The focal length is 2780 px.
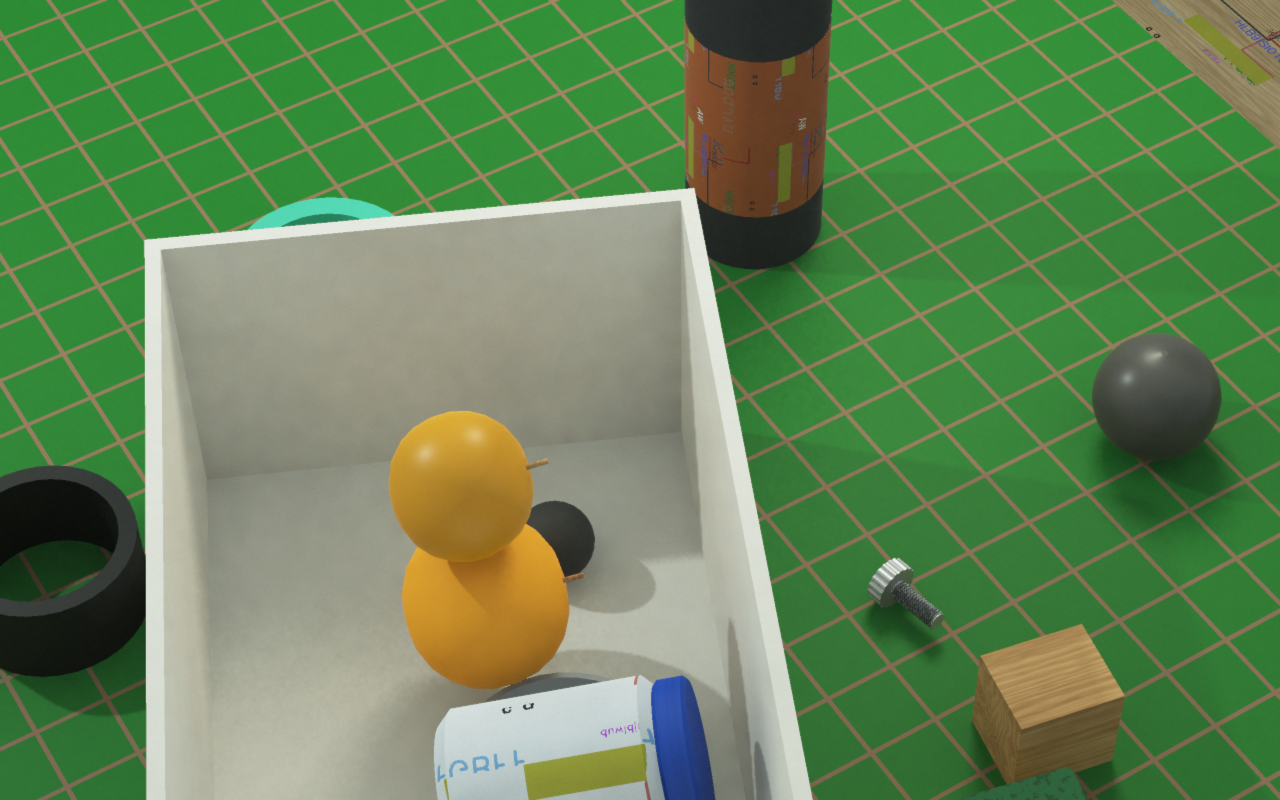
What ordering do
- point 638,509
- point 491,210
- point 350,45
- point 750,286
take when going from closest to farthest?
point 491,210, point 638,509, point 750,286, point 350,45

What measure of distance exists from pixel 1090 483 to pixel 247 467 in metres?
0.431

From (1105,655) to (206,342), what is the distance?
1.514 ft

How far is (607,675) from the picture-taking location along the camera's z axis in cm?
133.6

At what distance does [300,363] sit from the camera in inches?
53.79

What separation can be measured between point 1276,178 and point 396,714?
0.599 m

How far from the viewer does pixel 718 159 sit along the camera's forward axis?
4.815ft

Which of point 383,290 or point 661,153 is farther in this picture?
point 661,153

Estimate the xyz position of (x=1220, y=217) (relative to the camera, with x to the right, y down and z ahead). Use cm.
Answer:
(32.3, -10.1, 154.3)

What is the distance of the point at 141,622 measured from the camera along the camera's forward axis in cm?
136.4

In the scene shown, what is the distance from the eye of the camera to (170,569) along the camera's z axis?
1.199 metres

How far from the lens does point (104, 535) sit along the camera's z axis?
1386mm

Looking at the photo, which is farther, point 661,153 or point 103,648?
point 661,153

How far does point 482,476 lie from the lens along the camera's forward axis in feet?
3.968

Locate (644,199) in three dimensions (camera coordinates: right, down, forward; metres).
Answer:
(0.002, -0.095, 1.315)

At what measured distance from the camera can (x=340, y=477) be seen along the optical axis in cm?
142.2

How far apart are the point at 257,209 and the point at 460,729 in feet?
1.550
